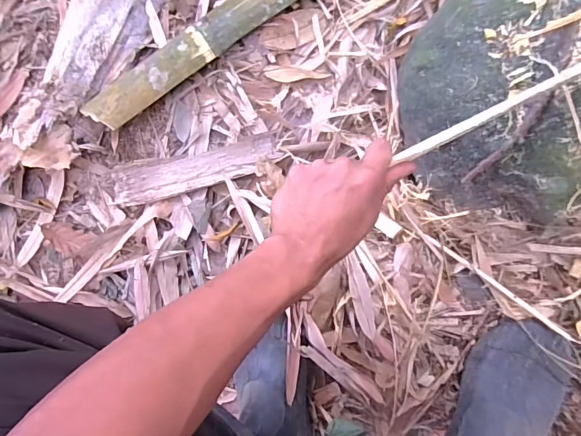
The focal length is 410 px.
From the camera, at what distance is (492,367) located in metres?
0.464

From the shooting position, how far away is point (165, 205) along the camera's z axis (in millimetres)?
648

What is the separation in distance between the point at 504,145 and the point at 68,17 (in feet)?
2.414

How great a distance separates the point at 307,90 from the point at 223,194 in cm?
21.3

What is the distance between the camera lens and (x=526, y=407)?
0.457m

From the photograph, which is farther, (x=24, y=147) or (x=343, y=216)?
(x=24, y=147)

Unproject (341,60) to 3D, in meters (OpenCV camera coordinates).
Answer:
(0.081, -0.252, 0.676)

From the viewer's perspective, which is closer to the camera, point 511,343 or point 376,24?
point 511,343

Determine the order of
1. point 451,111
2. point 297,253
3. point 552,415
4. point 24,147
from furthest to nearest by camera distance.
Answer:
point 24,147
point 552,415
point 451,111
point 297,253

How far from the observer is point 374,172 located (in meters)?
0.349

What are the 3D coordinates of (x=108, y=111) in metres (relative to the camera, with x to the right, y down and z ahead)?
(-0.293, -0.171, 0.645)

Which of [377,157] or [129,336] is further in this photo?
[377,157]

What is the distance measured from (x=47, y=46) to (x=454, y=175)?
742 millimetres

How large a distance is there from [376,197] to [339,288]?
187mm

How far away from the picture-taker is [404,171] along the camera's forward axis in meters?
0.378

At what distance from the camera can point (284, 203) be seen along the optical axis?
14.30 inches

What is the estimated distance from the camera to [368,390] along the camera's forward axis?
0.496 meters

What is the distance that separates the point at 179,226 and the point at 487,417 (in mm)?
464

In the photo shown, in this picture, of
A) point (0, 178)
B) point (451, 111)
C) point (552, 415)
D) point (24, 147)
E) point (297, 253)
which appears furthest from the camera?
point (0, 178)

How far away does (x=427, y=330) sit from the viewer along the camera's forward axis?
0.502 metres

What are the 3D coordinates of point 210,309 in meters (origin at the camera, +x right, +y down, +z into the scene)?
(-0.054, 0.061, 0.275)

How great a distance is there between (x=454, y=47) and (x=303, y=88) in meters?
0.280

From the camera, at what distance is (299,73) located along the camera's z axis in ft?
2.208
